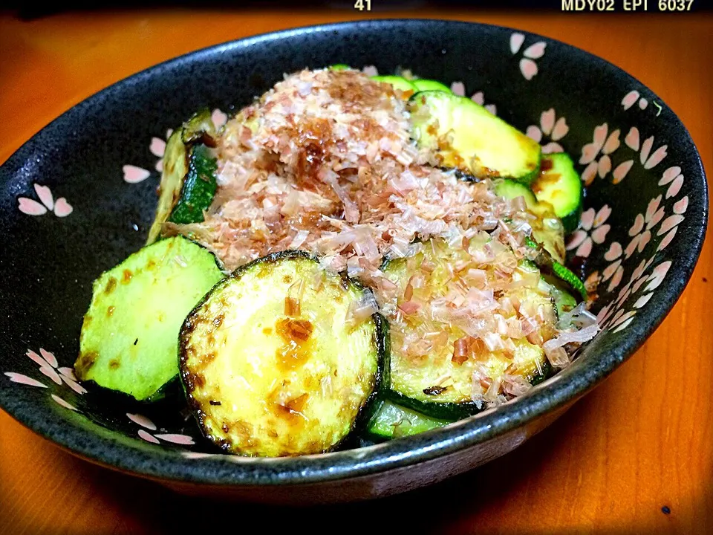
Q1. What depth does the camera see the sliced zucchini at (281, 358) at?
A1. approximately 172 mm

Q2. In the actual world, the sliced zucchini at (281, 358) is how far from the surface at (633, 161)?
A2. approximately 117 mm

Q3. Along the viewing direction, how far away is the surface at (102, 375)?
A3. approximately 198 mm

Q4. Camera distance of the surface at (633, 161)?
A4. approximately 219 mm

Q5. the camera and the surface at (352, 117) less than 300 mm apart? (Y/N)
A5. Y

